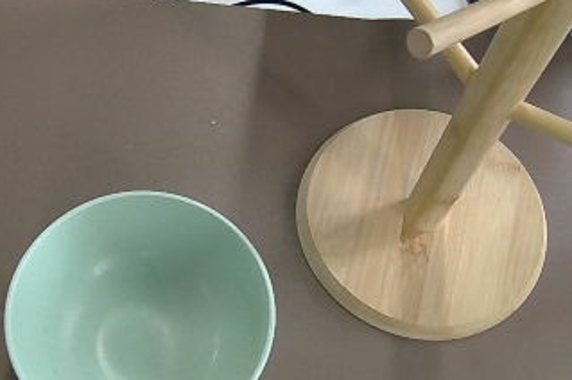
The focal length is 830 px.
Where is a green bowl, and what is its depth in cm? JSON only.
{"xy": [140, 300], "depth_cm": 45.9}
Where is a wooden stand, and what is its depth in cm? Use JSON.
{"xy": [420, 210], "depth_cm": 46.6}
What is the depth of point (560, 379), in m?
0.467
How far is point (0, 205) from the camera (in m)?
0.496
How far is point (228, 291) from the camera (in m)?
0.441
